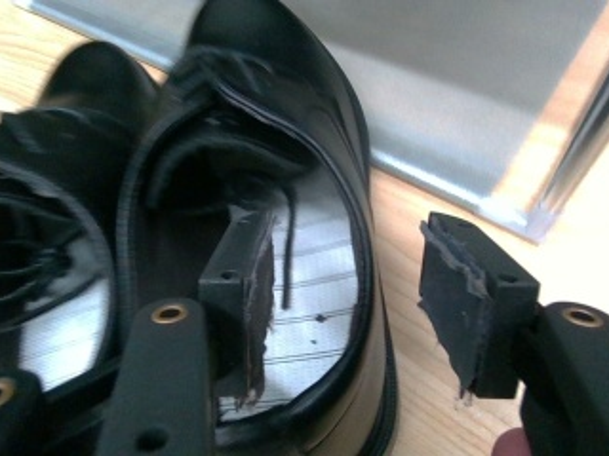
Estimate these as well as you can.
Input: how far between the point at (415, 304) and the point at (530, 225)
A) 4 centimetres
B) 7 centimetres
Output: B)
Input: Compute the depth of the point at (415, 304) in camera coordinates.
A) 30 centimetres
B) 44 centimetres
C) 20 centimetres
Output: C)
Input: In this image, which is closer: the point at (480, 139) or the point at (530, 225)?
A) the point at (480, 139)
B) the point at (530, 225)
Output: B)
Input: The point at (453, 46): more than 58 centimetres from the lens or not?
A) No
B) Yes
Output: A)
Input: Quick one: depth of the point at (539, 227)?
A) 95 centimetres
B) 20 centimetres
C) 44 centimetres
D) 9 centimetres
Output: B)
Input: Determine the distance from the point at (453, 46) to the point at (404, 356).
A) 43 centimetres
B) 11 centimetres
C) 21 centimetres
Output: C)
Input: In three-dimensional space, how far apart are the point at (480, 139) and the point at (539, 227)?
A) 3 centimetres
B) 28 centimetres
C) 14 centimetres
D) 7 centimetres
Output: D)
